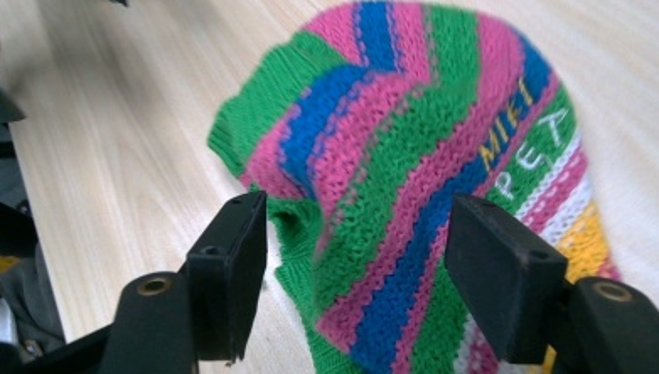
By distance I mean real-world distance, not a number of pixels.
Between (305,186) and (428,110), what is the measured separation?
0.051m

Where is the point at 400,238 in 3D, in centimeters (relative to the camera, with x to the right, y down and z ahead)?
(2.1, 1.5, 10.9)

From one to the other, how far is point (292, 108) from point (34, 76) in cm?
24.3

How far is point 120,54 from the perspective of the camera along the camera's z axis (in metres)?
0.243

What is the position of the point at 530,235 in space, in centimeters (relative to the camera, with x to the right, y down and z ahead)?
(4.1, 1.0, 7.5)

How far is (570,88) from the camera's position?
0.154m

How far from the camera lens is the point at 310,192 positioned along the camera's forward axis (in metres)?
0.130

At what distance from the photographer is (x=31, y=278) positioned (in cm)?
32.7

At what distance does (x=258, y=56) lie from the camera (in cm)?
20.7

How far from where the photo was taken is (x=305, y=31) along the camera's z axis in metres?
0.154

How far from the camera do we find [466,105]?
0.133 m

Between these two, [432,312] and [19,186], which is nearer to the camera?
[432,312]

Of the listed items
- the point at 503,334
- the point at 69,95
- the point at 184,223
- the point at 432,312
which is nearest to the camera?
the point at 503,334

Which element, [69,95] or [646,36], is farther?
[69,95]

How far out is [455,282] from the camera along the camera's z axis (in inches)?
3.70

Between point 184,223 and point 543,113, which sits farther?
point 184,223

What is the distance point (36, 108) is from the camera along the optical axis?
249mm

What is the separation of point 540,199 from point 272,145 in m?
0.099

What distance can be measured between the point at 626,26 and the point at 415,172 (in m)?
0.120

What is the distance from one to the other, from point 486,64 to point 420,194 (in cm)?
6.5

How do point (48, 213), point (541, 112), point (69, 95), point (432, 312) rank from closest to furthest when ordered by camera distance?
point (432, 312), point (541, 112), point (48, 213), point (69, 95)

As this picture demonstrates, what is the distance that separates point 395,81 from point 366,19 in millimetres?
38

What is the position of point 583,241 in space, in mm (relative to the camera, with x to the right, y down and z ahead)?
(90, 19, 131)
